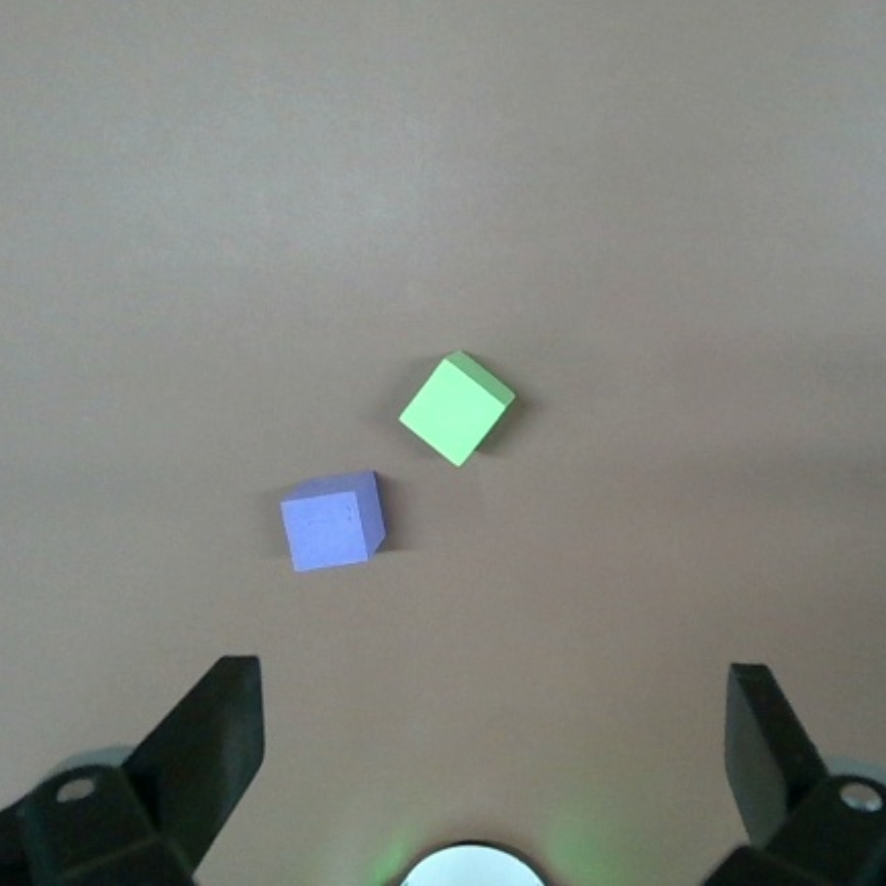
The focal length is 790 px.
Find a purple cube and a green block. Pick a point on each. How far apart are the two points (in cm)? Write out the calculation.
Purple cube: at (331, 517), depth ≈ 62.4 cm
Green block: at (460, 405), depth ≈ 60.1 cm
Offset in the image plane ≈ 13.7 cm
Depth offset = 62.4 - 60.1 = 2.3 cm
Straight-line distance = √(offset in the image plane² + depth offset²) = √(13.7² + 2.3²) = 13.9 cm
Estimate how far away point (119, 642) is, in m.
0.715
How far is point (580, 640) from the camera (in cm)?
69.7
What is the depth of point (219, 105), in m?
0.624
